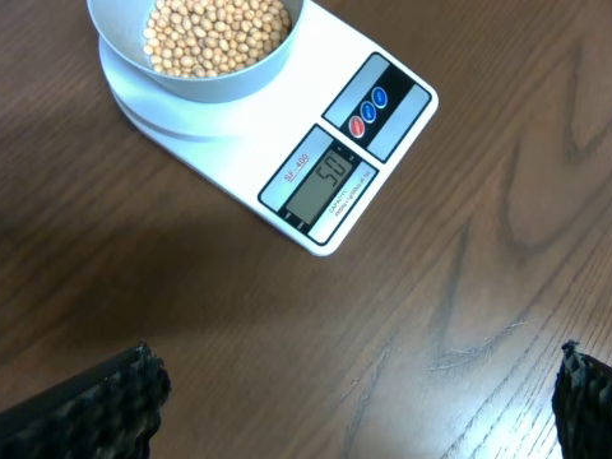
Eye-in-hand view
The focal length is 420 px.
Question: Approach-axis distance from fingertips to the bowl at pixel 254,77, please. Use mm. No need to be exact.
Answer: ~176 millimetres.

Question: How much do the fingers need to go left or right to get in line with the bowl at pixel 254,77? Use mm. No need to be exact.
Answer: 62 millimetres left.

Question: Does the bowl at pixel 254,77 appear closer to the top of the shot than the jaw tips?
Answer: Yes.

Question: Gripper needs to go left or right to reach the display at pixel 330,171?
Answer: Left.

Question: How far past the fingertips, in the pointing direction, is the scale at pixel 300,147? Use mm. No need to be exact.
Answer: ~205 millimetres.

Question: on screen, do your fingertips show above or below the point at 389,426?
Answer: Above.

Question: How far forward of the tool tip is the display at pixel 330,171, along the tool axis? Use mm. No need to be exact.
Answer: ~200 millimetres.

